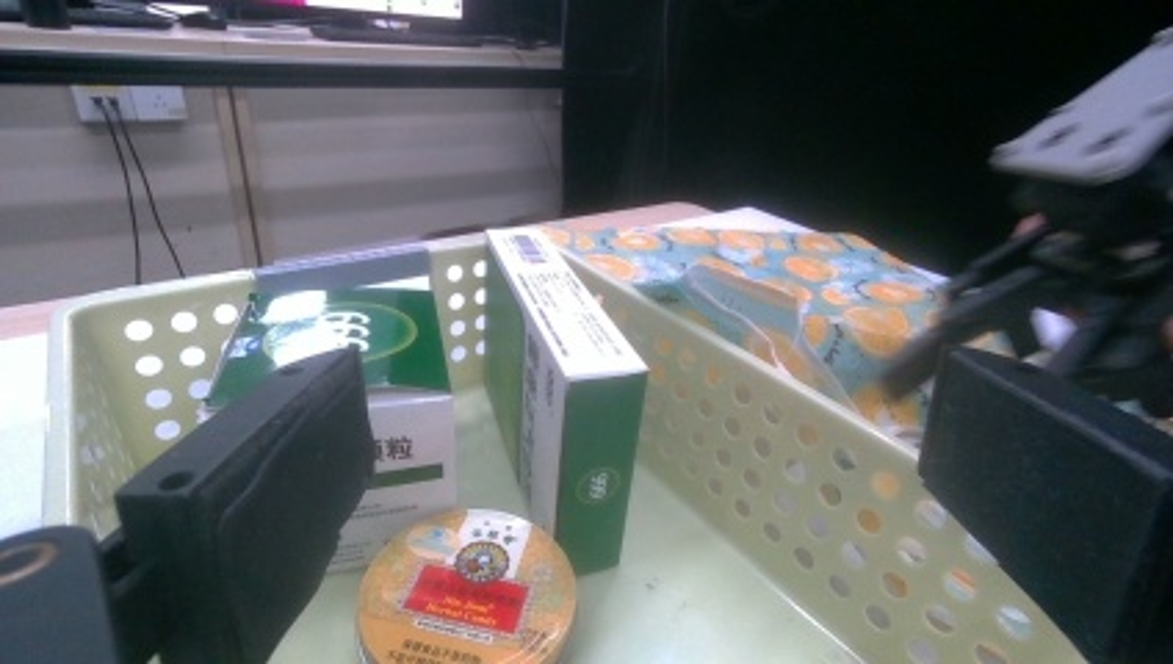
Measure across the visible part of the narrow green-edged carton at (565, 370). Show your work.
Actual size: about 11.2 cm
Edges: (562, 546), (567, 266)
Size in the image = sqrt((567 - 562)^2 + (546 - 266)^2) = 280 px
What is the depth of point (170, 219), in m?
1.276
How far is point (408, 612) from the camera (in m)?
0.186
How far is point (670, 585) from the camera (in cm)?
23.3
